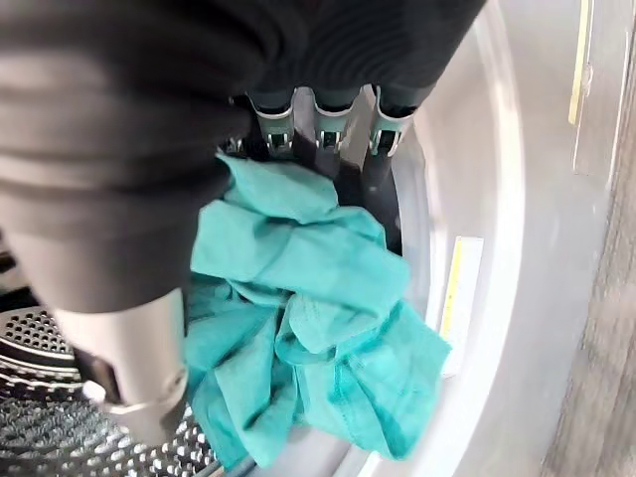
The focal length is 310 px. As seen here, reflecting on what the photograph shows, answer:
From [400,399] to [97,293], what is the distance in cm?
16.2

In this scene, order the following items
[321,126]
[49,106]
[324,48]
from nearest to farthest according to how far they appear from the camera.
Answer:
[49,106]
[324,48]
[321,126]

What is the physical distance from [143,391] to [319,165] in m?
0.131

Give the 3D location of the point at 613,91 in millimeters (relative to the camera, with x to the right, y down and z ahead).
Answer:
(205, -107, 204)

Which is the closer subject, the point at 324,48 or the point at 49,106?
the point at 49,106

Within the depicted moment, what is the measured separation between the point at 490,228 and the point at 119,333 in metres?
0.199

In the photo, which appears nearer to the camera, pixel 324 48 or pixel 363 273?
pixel 324 48

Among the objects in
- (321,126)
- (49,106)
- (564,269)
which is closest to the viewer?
(49,106)

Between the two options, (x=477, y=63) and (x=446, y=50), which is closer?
(x=446, y=50)

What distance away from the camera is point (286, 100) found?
12.4 centimetres

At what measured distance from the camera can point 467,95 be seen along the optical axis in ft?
0.545

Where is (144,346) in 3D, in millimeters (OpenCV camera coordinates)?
(-32, 19, 64)

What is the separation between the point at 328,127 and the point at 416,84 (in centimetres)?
5.7

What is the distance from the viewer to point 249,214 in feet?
0.501

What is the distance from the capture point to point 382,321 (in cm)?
16.4

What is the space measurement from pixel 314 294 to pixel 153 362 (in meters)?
0.098

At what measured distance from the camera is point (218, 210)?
0.150 m

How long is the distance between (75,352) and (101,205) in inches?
1.40

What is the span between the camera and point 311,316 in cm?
15.8

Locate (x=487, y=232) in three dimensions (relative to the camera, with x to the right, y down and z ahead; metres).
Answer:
(0.111, -0.013, 0.190)

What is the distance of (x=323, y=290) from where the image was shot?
6.23 inches

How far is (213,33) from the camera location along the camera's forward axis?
0.149ft

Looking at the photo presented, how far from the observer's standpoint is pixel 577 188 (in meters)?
0.199
